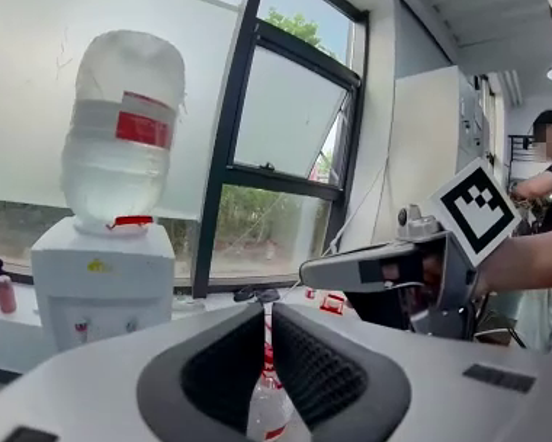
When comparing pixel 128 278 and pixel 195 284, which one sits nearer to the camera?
pixel 128 278

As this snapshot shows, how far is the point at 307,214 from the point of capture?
1522 millimetres

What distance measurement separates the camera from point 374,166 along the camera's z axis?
1362 mm

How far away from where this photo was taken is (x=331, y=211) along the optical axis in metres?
1.609

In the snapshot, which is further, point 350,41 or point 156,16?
point 350,41

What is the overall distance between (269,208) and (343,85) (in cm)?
102.3

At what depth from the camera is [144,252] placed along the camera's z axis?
422 millimetres

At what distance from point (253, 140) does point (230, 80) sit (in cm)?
33.7

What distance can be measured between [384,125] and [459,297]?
1443 millimetres

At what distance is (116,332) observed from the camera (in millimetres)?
414

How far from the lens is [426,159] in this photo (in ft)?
3.492

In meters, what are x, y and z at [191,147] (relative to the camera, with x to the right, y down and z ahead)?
(-0.415, -0.354, 0.987)

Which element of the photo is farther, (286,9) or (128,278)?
(286,9)

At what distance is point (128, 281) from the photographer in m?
0.405

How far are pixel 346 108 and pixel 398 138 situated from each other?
1.535ft

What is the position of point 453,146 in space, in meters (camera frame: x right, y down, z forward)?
(0.929, -0.363, 0.928)

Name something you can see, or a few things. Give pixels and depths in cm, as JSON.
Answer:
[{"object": "dispenser", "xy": [102, 287], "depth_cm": 37.6}]

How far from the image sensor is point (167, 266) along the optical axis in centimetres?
45.1
